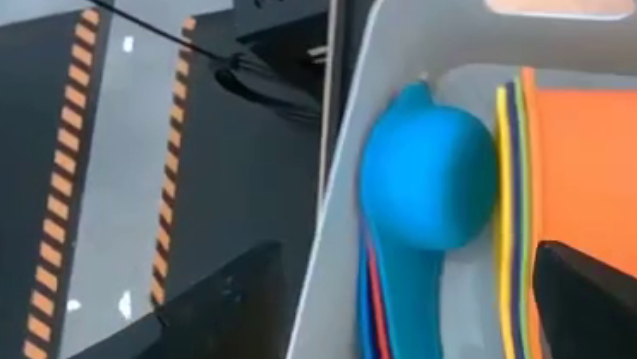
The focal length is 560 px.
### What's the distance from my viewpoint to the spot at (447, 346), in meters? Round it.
The depth is 0.26 meters.

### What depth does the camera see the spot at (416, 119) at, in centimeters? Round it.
It's 23 centimeters away.

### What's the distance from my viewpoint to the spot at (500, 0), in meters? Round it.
About 0.28 meters.

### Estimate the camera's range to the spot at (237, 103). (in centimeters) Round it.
That's 135 centimeters.

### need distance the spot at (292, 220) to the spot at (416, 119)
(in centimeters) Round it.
I get 101 centimeters.

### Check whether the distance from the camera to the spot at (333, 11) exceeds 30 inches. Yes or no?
no

